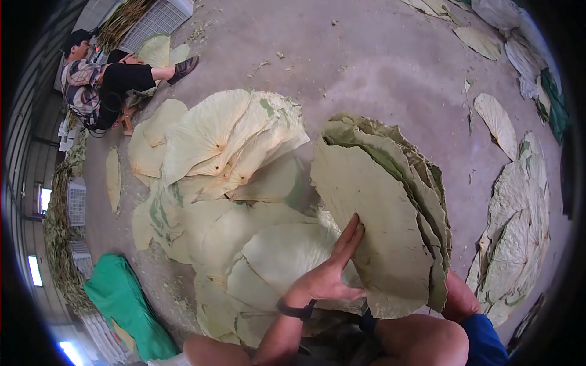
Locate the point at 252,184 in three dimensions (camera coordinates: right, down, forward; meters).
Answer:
(-0.130, 0.037, 0.649)

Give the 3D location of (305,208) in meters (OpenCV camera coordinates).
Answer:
(0.047, 0.107, 0.557)

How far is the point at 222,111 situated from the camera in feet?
2.011

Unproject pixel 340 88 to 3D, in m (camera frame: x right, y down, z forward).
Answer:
(0.174, -0.293, 0.584)

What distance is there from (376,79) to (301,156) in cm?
38.7

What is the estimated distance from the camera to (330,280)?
0.269 m

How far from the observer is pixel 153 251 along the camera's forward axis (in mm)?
813

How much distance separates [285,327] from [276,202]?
0.392 meters

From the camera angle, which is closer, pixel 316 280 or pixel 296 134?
pixel 316 280

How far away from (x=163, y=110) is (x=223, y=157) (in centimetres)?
66.5

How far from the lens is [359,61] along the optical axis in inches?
22.58

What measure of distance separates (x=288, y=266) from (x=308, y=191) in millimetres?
230

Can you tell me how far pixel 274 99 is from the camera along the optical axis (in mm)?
626

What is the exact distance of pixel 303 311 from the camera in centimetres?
27.8

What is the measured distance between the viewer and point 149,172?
816 millimetres

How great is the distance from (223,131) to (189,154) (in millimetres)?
148

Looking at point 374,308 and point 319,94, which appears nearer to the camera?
point 374,308

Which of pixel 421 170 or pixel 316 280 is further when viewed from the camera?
pixel 316 280

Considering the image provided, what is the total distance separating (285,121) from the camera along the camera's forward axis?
1.854ft

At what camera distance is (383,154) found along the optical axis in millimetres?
206

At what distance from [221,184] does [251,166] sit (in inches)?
4.77

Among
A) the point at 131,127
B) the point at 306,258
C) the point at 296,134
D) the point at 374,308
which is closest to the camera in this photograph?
the point at 374,308

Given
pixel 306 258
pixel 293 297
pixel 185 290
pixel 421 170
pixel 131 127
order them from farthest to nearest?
pixel 131 127, pixel 185 290, pixel 306 258, pixel 293 297, pixel 421 170
